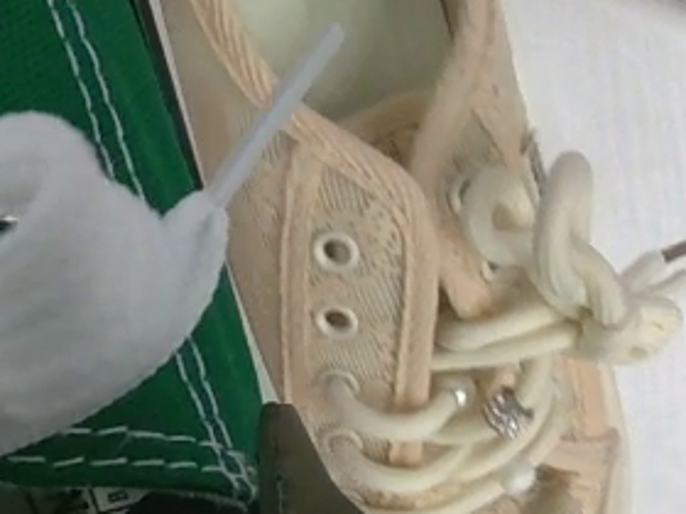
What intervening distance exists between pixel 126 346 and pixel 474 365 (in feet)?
0.367

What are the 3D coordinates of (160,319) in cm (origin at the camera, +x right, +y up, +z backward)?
(-1.7, -0.6, -8.8)

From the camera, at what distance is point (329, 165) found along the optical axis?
0.547 feet

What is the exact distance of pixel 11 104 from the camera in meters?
0.101

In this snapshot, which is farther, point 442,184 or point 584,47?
point 584,47

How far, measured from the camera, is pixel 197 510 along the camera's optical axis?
9.7 centimetres

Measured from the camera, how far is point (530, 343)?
184 millimetres

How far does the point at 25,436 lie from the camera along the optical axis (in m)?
0.089

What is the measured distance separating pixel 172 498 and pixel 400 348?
0.086 meters

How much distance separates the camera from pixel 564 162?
6.21 inches

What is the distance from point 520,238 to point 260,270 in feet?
0.158

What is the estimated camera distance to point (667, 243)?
284 mm

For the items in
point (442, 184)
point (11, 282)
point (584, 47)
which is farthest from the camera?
point (584, 47)

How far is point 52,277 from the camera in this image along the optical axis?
0.082 meters

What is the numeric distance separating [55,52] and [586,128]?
195 mm

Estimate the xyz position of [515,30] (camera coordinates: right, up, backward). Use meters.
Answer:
(0.045, 0.059, -0.260)

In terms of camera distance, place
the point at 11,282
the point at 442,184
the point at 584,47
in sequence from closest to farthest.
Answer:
the point at 11,282, the point at 442,184, the point at 584,47

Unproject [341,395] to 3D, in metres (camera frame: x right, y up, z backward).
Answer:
(-0.001, -0.027, -0.188)

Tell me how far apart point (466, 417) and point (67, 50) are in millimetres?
121

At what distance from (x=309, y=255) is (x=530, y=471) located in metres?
0.072

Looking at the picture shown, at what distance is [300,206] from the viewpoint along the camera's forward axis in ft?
0.560

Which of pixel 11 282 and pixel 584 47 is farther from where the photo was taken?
pixel 584 47
